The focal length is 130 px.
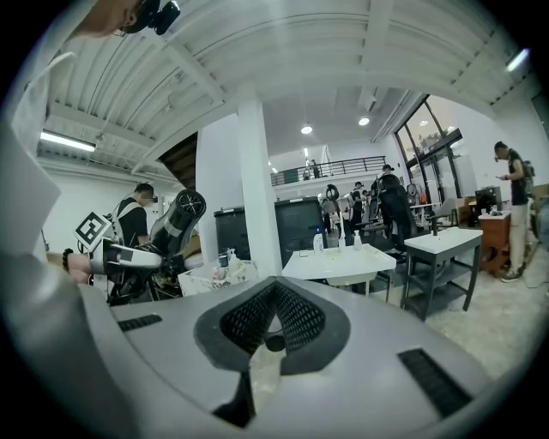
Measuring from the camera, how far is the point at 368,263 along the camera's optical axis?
0.72m

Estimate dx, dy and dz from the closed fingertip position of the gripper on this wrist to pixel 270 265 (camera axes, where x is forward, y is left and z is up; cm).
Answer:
(96.0, 4.7, -37.9)

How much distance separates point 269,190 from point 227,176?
121.8 centimetres

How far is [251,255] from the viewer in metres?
1.11

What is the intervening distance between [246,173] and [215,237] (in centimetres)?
102.4

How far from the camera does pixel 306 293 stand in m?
0.08

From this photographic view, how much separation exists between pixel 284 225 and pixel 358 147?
716.3cm

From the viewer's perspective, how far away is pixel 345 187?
588.8 cm

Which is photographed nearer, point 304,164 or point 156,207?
point 156,207

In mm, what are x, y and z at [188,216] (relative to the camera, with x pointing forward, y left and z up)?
(154, 119, -2)

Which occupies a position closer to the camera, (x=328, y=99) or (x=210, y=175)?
(x=210, y=175)

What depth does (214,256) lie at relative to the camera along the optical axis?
158.3 cm

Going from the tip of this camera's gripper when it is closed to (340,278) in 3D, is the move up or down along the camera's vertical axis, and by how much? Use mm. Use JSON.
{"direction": "down", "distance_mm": 342}

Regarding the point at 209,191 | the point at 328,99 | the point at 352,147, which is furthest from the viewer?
the point at 352,147

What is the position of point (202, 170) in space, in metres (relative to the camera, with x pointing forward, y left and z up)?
(1.578, 1.024, 0.614)

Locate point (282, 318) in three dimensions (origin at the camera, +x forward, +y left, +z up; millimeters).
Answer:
(90, -5, -86)

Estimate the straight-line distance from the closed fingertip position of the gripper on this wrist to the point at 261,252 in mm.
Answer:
1026

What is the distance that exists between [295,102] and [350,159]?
3912 millimetres

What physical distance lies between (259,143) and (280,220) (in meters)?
0.80

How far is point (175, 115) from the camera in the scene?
1423 millimetres

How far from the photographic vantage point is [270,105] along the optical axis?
13.467ft

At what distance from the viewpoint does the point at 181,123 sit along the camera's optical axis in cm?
144.1

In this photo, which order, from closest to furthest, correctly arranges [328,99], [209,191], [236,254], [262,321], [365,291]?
[262,321] < [365,291] < [236,254] < [209,191] < [328,99]

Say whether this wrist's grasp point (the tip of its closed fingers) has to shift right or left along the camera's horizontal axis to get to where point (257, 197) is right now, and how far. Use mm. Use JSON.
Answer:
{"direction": "left", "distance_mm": 159}

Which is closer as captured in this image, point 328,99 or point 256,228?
point 256,228

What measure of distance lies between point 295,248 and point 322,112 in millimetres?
5895

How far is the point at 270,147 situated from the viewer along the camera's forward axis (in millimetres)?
6549
